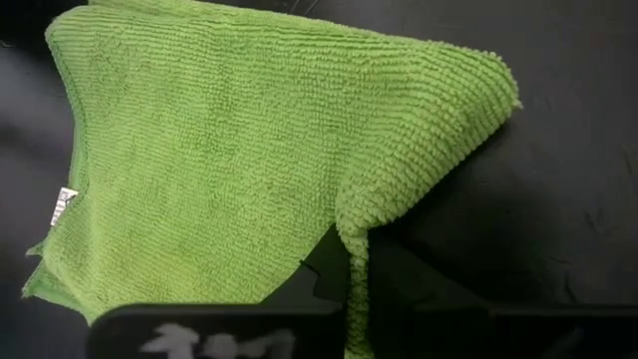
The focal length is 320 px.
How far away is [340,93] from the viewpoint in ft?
0.350

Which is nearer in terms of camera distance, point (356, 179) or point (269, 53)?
point (356, 179)

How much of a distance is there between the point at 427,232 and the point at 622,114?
0.189 feet

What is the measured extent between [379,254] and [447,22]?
76 mm

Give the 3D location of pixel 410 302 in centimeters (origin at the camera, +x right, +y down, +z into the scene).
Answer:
(1.6, 2.2, 5.8)

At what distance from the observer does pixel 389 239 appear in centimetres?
8.9

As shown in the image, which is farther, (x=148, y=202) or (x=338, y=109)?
(x=148, y=202)

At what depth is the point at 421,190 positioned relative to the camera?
0.304 feet

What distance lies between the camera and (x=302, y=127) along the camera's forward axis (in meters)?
0.116

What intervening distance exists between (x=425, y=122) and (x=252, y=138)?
0.215 feet

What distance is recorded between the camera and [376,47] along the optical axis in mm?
100

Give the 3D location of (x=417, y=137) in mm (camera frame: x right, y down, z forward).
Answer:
(27, -12, 90)

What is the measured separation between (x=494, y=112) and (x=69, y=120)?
21.6 cm

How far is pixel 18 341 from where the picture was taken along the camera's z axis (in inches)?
7.45

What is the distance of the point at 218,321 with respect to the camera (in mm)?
35

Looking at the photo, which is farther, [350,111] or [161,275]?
[161,275]

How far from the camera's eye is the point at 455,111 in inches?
3.50

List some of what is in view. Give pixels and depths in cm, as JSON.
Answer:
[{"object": "green towel", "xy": [351, 234], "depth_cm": 9.1}]
